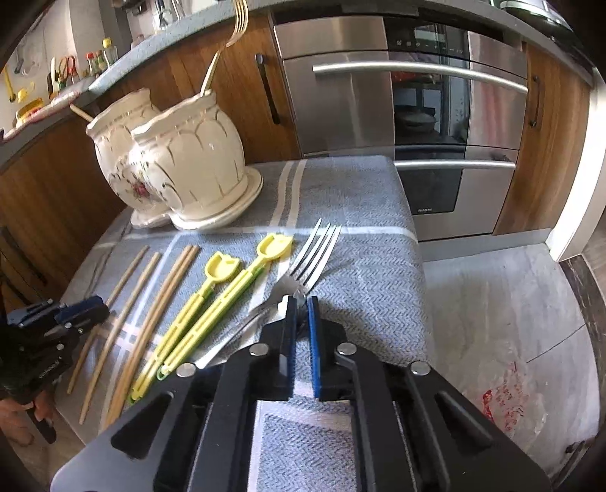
(1) Depth estimate for the oven at pixel 420,124, please.
Solution: 39.6 cm.
(2) How far would I have to move to get from the steel fork at pixel 314,249 to the oven at pixel 420,124 in a straight line?
Solution: 42.7 cm.
(3) What depth does the camera see the spot at pixel 162,344 at?
Solution: 12.8 cm.
(4) How far into the scene is the spot at pixel 289,51, counting from the camera?
Solution: 30.9 cm.
(5) In this image, is the spot at pixel 176,263 over 8 cm away from the camera? Answer yes or no.
Solution: Yes.
(6) Which sits closer to the camera, the spot at pixel 295,416 or the steel fork at pixel 314,249, in this frame?
Solution: The spot at pixel 295,416.
(7) please estimate depth for the spot at pixel 307,110
Solution: 40.0 cm.
